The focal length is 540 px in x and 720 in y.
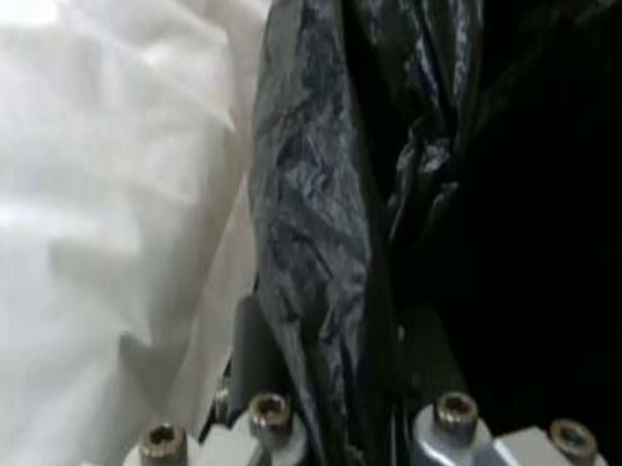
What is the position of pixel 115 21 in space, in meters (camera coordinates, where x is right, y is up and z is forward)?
(-0.104, 0.084, 0.286)

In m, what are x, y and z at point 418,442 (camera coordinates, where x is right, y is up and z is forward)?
(0.019, -0.028, 0.095)

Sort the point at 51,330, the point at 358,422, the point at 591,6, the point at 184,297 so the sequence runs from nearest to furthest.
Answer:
the point at 358,422 < the point at 591,6 < the point at 51,330 < the point at 184,297

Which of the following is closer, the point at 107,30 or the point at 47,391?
the point at 47,391

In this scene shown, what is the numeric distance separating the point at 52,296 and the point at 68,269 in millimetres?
11

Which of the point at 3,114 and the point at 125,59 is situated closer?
the point at 3,114

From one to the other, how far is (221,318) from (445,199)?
0.196 m

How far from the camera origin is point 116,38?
0.280 meters

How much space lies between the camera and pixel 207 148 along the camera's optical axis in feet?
0.991

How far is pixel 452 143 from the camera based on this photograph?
0.399 ft

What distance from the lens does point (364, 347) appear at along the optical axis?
0.100m

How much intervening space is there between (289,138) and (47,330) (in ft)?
0.400

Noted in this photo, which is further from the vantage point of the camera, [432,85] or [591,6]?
[591,6]

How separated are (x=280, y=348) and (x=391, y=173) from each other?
0.040 meters

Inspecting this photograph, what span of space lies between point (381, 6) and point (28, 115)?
16.1 centimetres

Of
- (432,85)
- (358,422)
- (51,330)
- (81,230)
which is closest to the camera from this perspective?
(358,422)

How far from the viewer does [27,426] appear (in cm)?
17.1

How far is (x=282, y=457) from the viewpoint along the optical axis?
0.309 feet

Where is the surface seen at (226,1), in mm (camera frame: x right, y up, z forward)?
(-58, 117, 369)

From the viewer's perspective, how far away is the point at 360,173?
108 millimetres

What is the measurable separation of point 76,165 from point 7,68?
4.1cm

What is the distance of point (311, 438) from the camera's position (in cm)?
9.8

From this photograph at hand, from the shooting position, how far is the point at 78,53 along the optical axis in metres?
0.253
